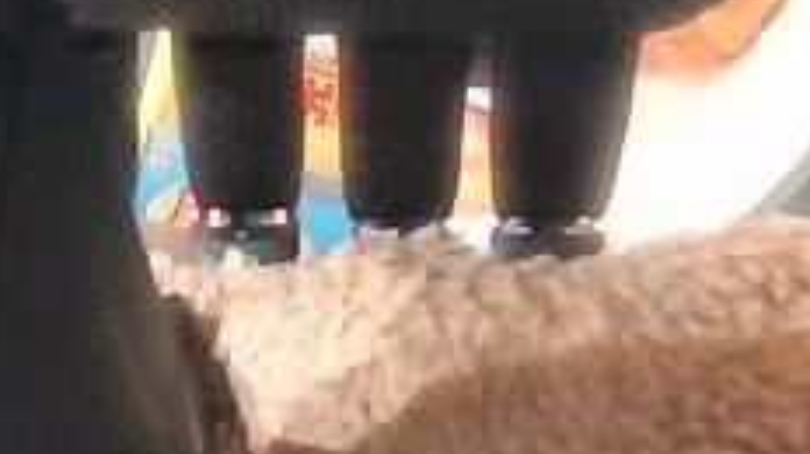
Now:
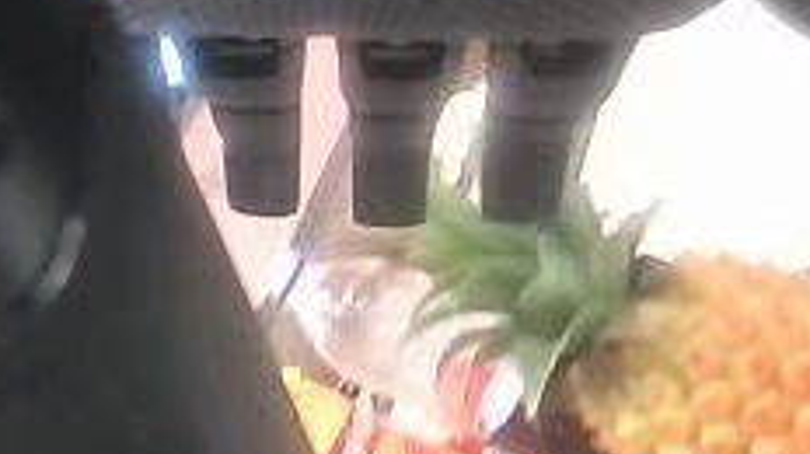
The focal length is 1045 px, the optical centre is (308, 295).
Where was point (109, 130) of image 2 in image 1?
on the gripper
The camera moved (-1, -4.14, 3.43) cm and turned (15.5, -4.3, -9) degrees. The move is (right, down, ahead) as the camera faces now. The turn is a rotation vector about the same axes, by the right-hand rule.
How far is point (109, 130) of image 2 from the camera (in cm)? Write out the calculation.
In image 1: it moves with the camera, so can't triangulate
Depth: about 6.4 cm
